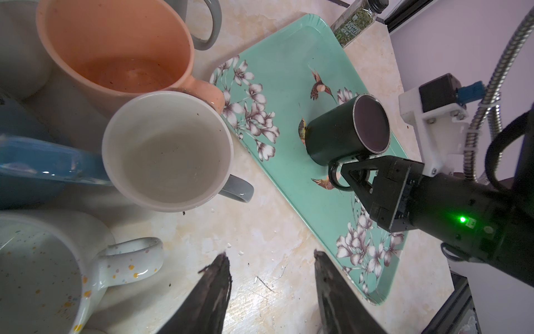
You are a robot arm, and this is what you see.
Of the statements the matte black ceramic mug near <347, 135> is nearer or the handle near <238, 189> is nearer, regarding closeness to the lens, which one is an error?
the matte black ceramic mug is nearer
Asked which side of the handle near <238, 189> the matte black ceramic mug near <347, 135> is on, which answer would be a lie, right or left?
left
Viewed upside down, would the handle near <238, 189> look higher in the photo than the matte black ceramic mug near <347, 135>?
yes
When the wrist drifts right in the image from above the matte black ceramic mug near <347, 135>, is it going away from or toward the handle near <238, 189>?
away from
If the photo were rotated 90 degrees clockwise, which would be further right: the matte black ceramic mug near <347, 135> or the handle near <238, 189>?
the matte black ceramic mug
